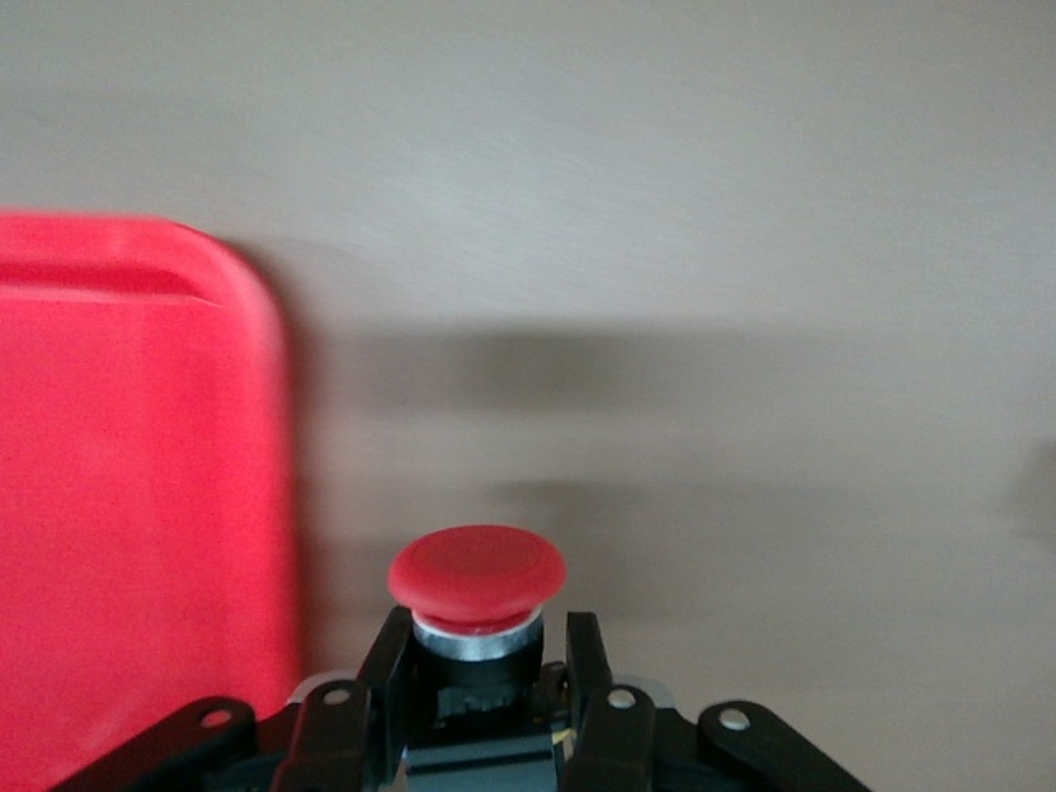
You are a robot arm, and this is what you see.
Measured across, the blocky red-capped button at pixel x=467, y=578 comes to 4 cm.
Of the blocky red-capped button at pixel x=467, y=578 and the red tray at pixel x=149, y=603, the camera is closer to the blocky red-capped button.
